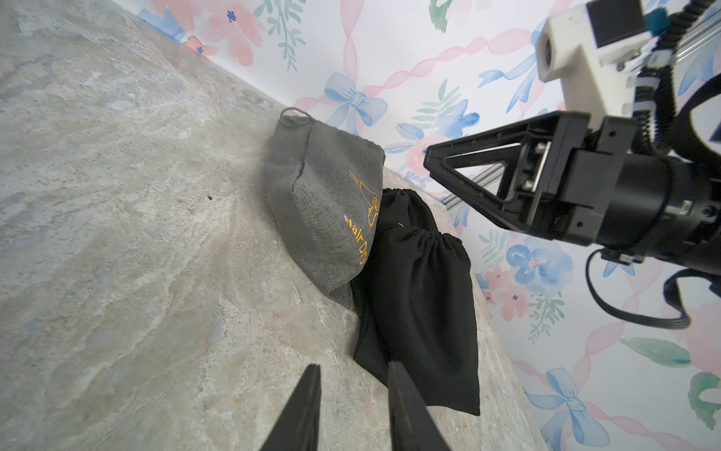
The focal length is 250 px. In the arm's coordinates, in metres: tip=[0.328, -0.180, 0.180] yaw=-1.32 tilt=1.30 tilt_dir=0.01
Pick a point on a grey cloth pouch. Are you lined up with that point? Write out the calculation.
Grey cloth pouch: pixel (324, 166)
Where the gripper would land if it went straight down: (209, 422)
Error right in the image ≈ 0.020 m
Error up in the image ≈ 0.232 m
Image right, in the arm's axes = (cos(yaw), sin(yaw)) = (cos(-1.32), sin(-1.32)) = (0.248, -0.969)
Image up, in the arm's axes = (-sin(yaw), cos(yaw)) = (0.969, 0.248)
Move = error right × image right + error up × image up = 0.020 × (0.248, -0.969) + 0.232 × (0.969, 0.248) = (0.230, 0.038) m
Goal = tip + move = (0.328, -0.180) + (0.230, 0.038) = (0.558, -0.142) m
Length of the move = √(0.230² + 0.038²) = 0.233 m
Lined up (within 0.02 m)? 0.233 ≥ 0.02, so no
